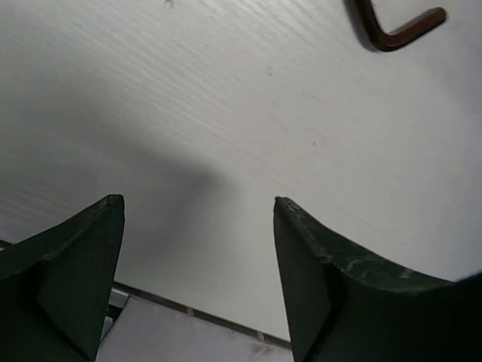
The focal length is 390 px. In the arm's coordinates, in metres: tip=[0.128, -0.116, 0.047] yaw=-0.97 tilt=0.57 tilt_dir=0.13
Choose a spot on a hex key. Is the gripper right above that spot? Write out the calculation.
Hex key: pixel (386, 42)
Going straight down, the gripper lands at: (176, 165)
Offset right in the image ≈ 0.099 m
Offset up in the image ≈ 0.056 m
Image right, in the arm's axes = (cos(yaw), sin(yaw)) = (cos(-0.97), sin(-0.97)) = (0.565, -0.825)
Image up, in the arm's axes = (-sin(yaw), cos(yaw)) = (0.825, 0.565)
Move = offset right × image right + offset up × image up = 0.099 × (0.565, -0.825) + 0.056 × (0.825, 0.565) = (0.102, -0.050) m
New position = tip + move = (0.128, -0.116) + (0.102, -0.050) = (0.230, -0.166) m
Length of the move = √(0.102² + (-0.050)²) = 0.114 m
Lined up (within 0.02 m)? 0.114 ≥ 0.02, so no
